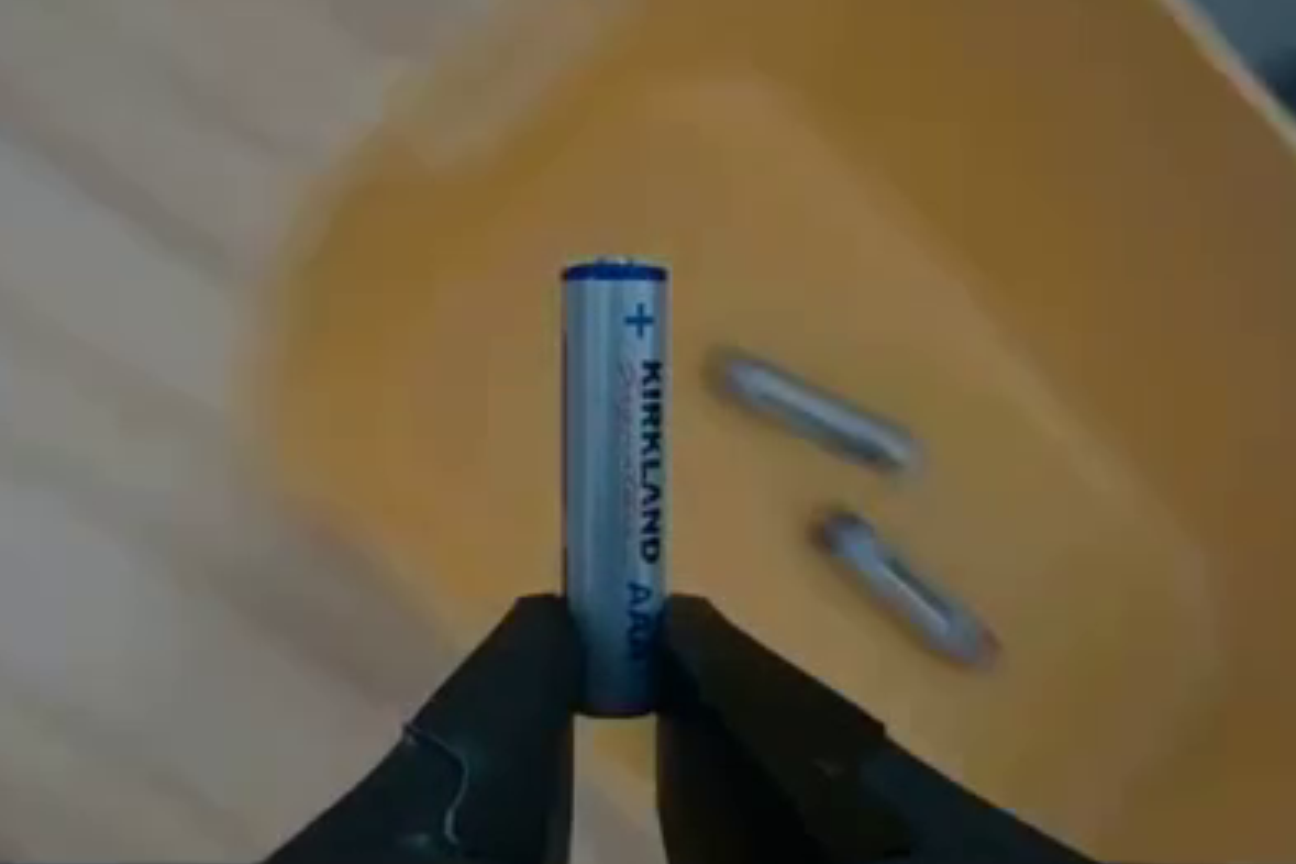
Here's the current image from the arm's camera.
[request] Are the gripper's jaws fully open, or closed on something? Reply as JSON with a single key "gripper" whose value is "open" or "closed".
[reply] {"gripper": "closed"}
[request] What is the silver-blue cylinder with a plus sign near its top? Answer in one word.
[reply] Battery
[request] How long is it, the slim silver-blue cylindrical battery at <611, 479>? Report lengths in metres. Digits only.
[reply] 0.041
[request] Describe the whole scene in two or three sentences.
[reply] A dark two-jawed gripper holds a Kirkland battery upright in the middle of the view. Behind it, out of focus, two more slim silvery cylinders lie in a yellow-orange container. A pale, wood-like surface is visible on the left.
